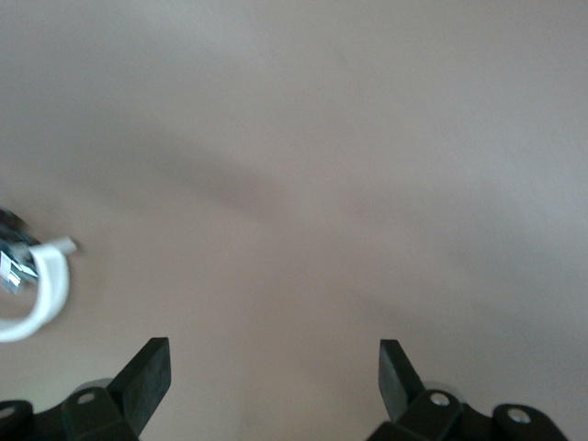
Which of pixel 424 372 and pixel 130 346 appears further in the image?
pixel 130 346

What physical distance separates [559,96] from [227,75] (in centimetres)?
26.1

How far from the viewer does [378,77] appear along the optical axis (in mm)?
281

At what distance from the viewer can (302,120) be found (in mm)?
296

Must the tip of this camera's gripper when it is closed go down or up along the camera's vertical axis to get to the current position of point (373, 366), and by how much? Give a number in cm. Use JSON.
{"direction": "down", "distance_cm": 8.1}

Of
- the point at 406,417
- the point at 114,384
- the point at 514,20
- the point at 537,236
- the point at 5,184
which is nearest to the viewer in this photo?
the point at 406,417

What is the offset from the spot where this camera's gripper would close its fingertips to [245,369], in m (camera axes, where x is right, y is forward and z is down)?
(-0.044, 0.213, 0.092)

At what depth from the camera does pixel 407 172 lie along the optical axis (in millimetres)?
300

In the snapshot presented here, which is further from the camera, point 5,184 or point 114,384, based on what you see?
point 5,184

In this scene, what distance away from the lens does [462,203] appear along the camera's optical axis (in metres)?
0.303

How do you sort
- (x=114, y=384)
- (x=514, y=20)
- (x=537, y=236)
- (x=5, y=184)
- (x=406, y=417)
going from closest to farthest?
1. (x=406, y=417)
2. (x=114, y=384)
3. (x=514, y=20)
4. (x=537, y=236)
5. (x=5, y=184)

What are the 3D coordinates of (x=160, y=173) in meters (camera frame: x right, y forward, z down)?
(-0.124, 0.322, -0.046)

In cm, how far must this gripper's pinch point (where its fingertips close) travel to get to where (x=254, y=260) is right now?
17.8

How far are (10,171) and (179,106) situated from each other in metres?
0.183

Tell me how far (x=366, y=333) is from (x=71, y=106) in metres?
0.343

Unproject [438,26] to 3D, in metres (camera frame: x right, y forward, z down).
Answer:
(0.107, 0.266, -0.149)

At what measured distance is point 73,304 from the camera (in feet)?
1.228

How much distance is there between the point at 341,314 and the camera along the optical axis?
1.134 feet

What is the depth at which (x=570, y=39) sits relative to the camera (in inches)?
10.25

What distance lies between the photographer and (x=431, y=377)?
0.356 metres

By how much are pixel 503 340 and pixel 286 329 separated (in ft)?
0.683

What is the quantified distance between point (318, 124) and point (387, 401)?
0.220 meters

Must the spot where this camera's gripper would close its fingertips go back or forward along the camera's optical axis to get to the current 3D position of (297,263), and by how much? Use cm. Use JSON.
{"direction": "forward", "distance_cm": 17.0}

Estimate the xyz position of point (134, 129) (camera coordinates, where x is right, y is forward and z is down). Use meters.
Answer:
(-0.143, 0.313, -0.084)

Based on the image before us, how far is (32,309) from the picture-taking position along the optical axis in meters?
0.380

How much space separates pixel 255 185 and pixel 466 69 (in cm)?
19.2
